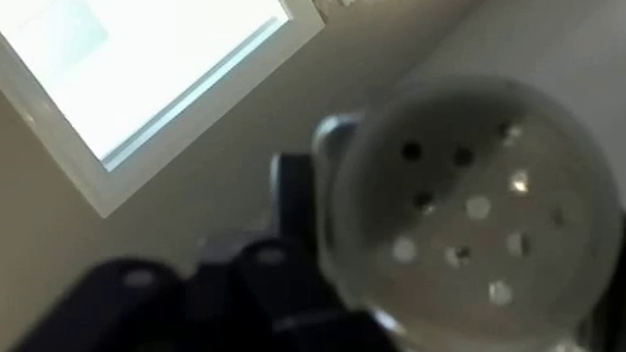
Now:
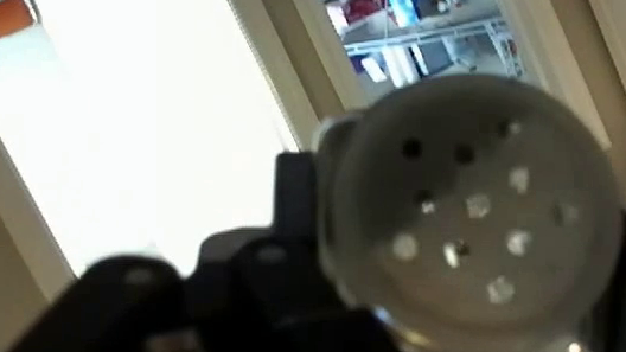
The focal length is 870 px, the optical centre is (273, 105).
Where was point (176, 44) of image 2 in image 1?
out of view
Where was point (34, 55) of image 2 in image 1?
out of view
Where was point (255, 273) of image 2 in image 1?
on the gripper
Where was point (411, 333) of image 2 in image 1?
moved
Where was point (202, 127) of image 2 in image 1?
out of view
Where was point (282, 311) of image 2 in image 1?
on the gripper
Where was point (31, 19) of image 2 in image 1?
out of view
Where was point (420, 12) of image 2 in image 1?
out of view
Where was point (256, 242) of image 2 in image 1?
on the gripper
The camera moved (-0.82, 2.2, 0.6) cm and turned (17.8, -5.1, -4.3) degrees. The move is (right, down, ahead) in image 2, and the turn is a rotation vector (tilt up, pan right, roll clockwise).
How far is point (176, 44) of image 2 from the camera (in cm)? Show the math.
Match in image 1: out of view, so can't triangulate
Depth ≈ 296.6 cm
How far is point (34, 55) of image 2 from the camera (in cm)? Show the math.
Match in image 1: out of view, so can't triangulate
Depth ≈ 336.2 cm
